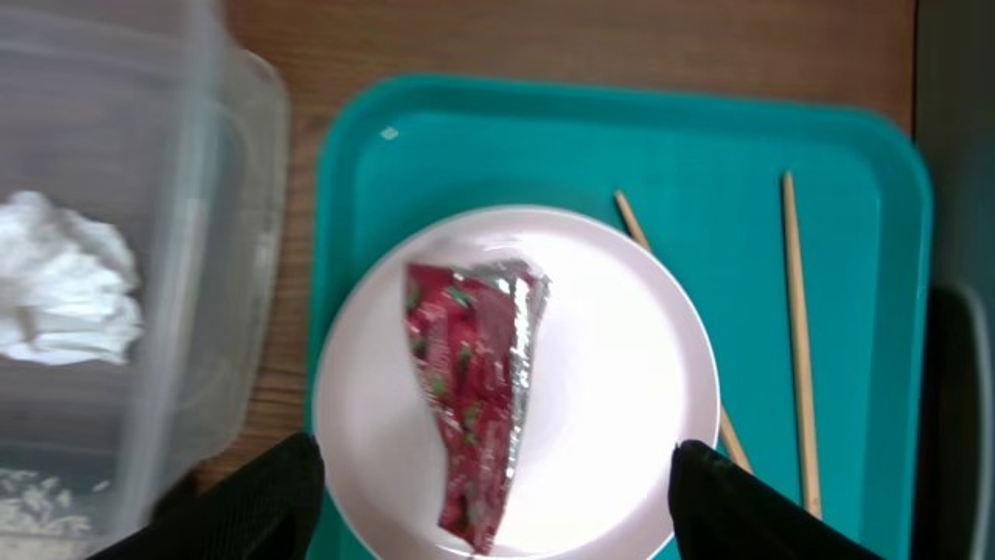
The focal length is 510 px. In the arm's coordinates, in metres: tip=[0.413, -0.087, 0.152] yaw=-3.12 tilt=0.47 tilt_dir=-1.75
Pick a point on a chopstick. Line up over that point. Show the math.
Chopstick: pixel (731, 441)
Where the gripper would land: (466, 356)
Gap right in the image ≈ 0.137 m
Gap up in the image ≈ -0.048 m
Image right, in the arm's axes = (cos(yaw), sin(yaw)) = (cos(-3.12), sin(-3.12)) = (-1.000, -0.022)
Image up, in the arm's axes = (-sin(yaw), cos(yaw)) = (0.022, -1.000)
Move = gap right * image right + gap up * image up = 0.137 * (-1.000, -0.022) + (-0.048) * (0.022, -1.000) = (-0.138, 0.045) m
Goal = tip + move = (0.413, -0.087) + (-0.138, 0.045) = (0.275, -0.042) m
Length of the move = sqrt((-0.138)^2 + 0.045^2) = 0.145 m
Lined up before the move (within 0.02 m)? 0.145 >= 0.02, so no
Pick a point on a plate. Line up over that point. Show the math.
Plate: pixel (624, 399)
Where the gripper would land: (466, 356)
Gap right in the image ≈ 0.079 m
Gap up in the image ≈ -0.025 m
Image right, in the arm's axes = (cos(yaw), sin(yaw)) = (cos(-3.12), sin(-3.12)) = (-1.000, -0.022)
Image up, in the arm's axes = (-sin(yaw), cos(yaw)) = (0.022, -1.000)
Move = gap right * image right + gap up * image up = 0.079 * (-1.000, -0.022) + (-0.025) * (0.022, -1.000) = (-0.080, 0.023) m
Goal = tip + move = (0.413, -0.087) + (-0.080, 0.023) = (0.333, -0.064) m
Length of the move = sqrt((-0.080)^2 + 0.023^2) = 0.083 m
Lined up before the move (within 0.02 m)? 0.083 >= 0.02, so no
